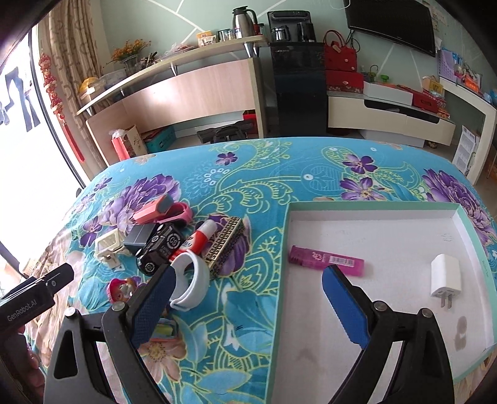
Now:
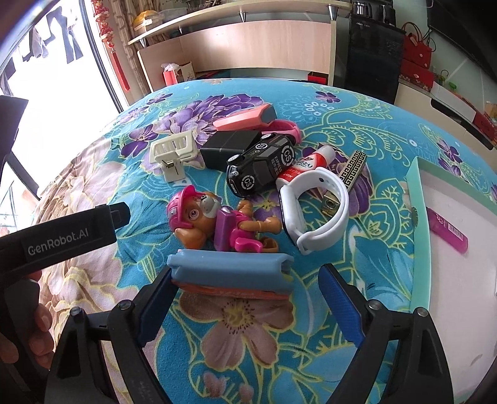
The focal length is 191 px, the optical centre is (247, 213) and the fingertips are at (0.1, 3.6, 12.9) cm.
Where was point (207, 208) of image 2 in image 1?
[124, 292]
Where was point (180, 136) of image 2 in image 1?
[111, 234]
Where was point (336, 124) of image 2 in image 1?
[227, 189]
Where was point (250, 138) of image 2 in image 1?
[149, 231]
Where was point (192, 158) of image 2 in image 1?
[121, 249]
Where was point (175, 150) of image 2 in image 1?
[109, 247]
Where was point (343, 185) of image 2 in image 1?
[198, 262]
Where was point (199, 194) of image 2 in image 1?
[120, 282]
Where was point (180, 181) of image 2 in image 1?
[118, 267]
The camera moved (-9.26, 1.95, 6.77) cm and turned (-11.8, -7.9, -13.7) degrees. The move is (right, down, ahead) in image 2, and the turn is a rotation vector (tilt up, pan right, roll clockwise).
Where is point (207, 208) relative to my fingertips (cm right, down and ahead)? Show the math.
Match in image 1: (124, 292)
Lens distortion: too large to triangulate
Estimated depth ≈ 11.9 cm
Right of the camera = (x − centre x) × depth / focal length = (207 − 247) × 11.9 / 191 = -2.5 cm
Down from the camera = (y − centre y) × depth / focal length = (208 − 213) × 11.9 / 191 = -0.3 cm
From the fingertips = (right, down, depth) − fingertips = (-2.5, -0.3, 11.9) − (0.1, 3.6, 12.9) = (-2.6, -3.9, -1.0) cm
Between the fingers? no
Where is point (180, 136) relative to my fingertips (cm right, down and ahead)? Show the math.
Match in image 1: (111, 234)
Lens distortion: too large to triangulate
Estimated depth ≈ 18.5 cm
Right of the camera ≈ -7.3 cm
Down from the camera ≈ -8.3 cm
From the fingertips = (right, down, depth) − fingertips = (-7.3, -8.3, 18.5) − (0.1, 3.6, 12.9) = (-7.4, -11.9, 5.6) cm
Between the fingers? no
